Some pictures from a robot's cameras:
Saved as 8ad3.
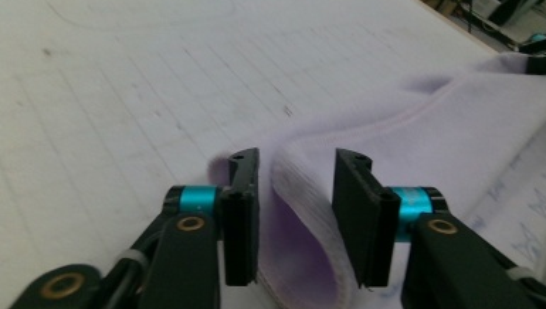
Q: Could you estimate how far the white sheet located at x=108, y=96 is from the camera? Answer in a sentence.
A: The camera sees the white sheet located at x=108, y=96 at a depth of 168 mm.
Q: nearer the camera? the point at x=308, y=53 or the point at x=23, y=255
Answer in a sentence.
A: Between the point at x=308, y=53 and the point at x=23, y=255, the lens is nearest to the point at x=23, y=255.
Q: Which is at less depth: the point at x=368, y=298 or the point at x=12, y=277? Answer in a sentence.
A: Of the point at x=368, y=298 and the point at x=12, y=277, nearest the camera position is the point at x=12, y=277.
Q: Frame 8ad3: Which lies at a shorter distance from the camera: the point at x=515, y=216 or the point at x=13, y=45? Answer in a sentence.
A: Between the point at x=515, y=216 and the point at x=13, y=45, the one more in the foreground is the point at x=13, y=45.
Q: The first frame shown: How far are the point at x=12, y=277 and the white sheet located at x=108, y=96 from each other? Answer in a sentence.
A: The 3D distance between the point at x=12, y=277 and the white sheet located at x=108, y=96 comes to 98 mm.
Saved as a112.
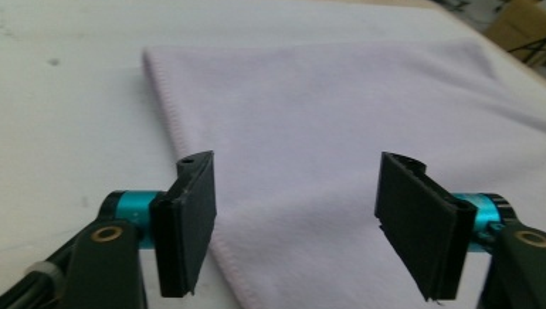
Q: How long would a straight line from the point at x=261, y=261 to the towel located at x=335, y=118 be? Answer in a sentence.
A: Taking depth into account, the point at x=261, y=261 and the towel located at x=335, y=118 are 124 mm apart.
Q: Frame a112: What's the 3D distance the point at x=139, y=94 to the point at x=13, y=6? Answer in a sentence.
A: In the real scene, the point at x=139, y=94 and the point at x=13, y=6 are separated by 115 mm, point to point.
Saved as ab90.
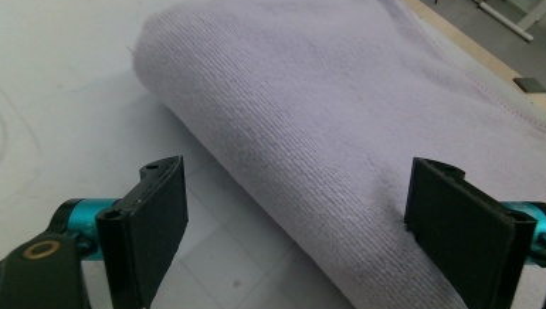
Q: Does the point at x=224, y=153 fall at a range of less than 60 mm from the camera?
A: no
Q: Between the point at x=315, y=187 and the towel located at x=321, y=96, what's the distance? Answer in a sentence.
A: In the real scene, the point at x=315, y=187 and the towel located at x=321, y=96 are separated by 31 mm, point to point.
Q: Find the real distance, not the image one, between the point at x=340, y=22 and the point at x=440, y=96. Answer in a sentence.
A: The point at x=340, y=22 and the point at x=440, y=96 are 68 mm apart.
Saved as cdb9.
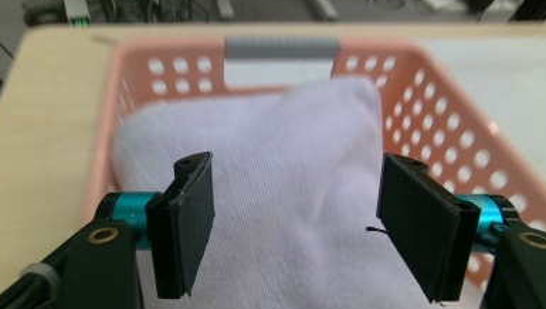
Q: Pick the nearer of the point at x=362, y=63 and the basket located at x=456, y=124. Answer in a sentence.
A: Looking at the point at x=362, y=63 and the basket located at x=456, y=124, what sits nearer the lens is the basket located at x=456, y=124.
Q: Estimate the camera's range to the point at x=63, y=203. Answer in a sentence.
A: The camera is separated from the point at x=63, y=203 by 224 mm.
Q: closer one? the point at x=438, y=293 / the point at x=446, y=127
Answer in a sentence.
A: In this photo, of the point at x=438, y=293 and the point at x=446, y=127, the one closer to the camera is the point at x=438, y=293.
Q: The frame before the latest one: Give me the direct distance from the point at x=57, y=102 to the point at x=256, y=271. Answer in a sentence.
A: Measured in 3D, the distance from the point at x=57, y=102 to the point at x=256, y=271 is 102 mm.
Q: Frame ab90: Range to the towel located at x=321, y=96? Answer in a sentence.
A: The image puts the towel located at x=321, y=96 at a depth of 105 mm.
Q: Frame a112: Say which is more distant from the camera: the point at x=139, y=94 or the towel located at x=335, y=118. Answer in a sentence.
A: Of the pair the point at x=139, y=94 and the towel located at x=335, y=118, the one farther out is the towel located at x=335, y=118.
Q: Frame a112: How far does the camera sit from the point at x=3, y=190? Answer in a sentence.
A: The estimated depth of the point at x=3, y=190 from the camera is 125 mm.
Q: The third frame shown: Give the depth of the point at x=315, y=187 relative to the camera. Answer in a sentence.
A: From the lens, the point at x=315, y=187 is about 95 mm away.
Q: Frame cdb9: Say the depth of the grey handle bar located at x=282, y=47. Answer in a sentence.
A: Seen from the camera, the grey handle bar located at x=282, y=47 lies at a depth of 207 mm.
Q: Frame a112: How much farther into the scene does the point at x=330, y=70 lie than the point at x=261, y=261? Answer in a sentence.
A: Taking the point at x=261, y=261 as the reference, the point at x=330, y=70 is farther away by 128 mm.
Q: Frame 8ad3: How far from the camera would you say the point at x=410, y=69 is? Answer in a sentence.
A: The distance between the lens and the point at x=410, y=69 is 315 mm.
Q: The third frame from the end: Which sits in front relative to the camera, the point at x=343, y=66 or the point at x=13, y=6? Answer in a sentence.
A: Checking the point at x=343, y=66 against the point at x=13, y=6, the one with less depth is the point at x=13, y=6.
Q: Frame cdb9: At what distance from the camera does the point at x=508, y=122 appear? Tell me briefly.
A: The depth of the point at x=508, y=122 is 327 mm.
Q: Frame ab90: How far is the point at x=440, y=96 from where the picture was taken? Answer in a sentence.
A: The point at x=440, y=96 lies at roughly 169 mm from the camera.
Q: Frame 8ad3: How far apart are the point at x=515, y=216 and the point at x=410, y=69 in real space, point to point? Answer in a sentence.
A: A straight line from the point at x=515, y=216 to the point at x=410, y=69 would be 167 mm long.
